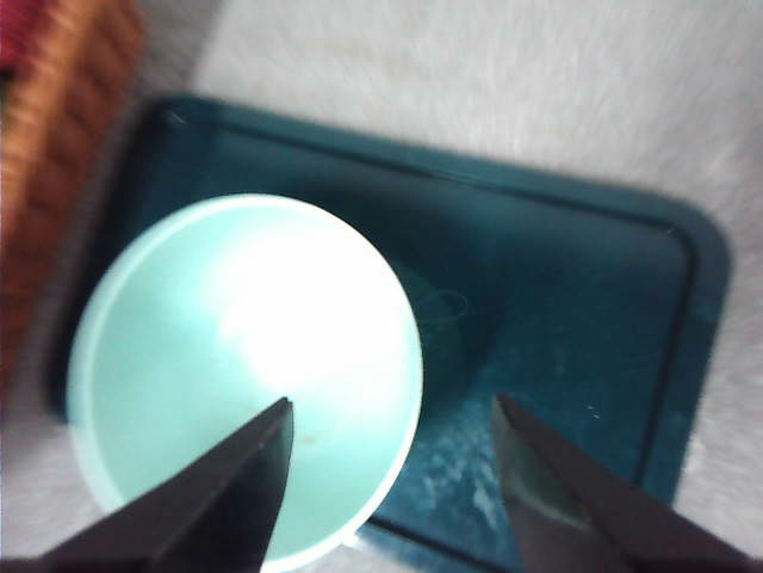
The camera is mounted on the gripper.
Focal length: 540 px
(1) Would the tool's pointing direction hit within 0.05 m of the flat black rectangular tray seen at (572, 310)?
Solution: nope
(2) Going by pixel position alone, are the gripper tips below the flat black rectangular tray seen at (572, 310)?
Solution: yep
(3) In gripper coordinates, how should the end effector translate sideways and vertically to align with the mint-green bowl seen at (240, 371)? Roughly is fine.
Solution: left 0.07 m, then down 0.05 m
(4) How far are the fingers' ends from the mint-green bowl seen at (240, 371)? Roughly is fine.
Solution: ~0.13 m
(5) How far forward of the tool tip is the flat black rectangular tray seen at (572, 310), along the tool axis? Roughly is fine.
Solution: ~0.09 m
